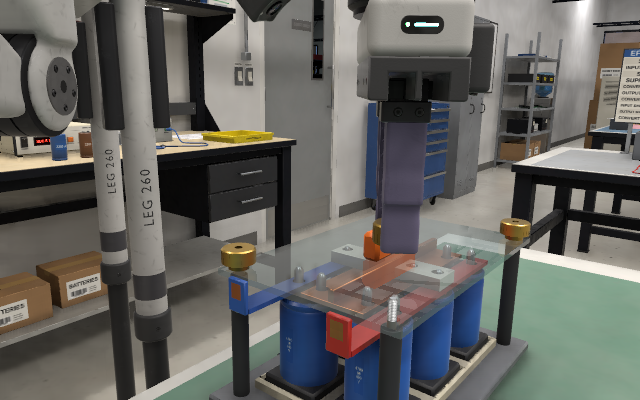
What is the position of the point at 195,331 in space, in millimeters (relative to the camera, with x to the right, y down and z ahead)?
(-571, 603, 2311)

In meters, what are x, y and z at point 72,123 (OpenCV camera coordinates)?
(-0.989, -0.306, 2.015)

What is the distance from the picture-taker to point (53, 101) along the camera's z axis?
0.52m

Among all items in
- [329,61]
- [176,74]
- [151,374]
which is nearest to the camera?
[151,374]

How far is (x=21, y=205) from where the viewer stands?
7.557 feet

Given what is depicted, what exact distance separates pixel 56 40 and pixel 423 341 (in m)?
0.46

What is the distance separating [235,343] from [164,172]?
2.10 meters

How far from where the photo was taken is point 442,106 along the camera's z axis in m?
4.55

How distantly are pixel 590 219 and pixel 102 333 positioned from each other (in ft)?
7.55

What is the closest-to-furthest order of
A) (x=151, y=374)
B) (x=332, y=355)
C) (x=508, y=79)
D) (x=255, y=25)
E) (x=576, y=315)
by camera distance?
(x=332, y=355) → (x=576, y=315) → (x=151, y=374) → (x=255, y=25) → (x=508, y=79)

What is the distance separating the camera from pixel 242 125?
10.869 ft

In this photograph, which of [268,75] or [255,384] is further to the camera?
[268,75]

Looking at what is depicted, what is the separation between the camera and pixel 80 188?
2511 mm

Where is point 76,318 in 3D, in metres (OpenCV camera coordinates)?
(-0.956, 0.465, 1.979)

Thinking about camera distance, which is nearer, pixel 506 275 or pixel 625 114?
pixel 506 275

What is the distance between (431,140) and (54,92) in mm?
4191

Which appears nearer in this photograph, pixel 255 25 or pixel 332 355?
pixel 332 355

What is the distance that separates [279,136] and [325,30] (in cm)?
93.9

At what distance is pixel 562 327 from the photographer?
57.5 centimetres

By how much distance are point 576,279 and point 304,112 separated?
323.0 centimetres

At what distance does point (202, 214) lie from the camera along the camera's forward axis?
88.97 inches

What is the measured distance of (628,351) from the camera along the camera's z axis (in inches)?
20.62

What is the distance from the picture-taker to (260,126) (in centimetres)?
344.7
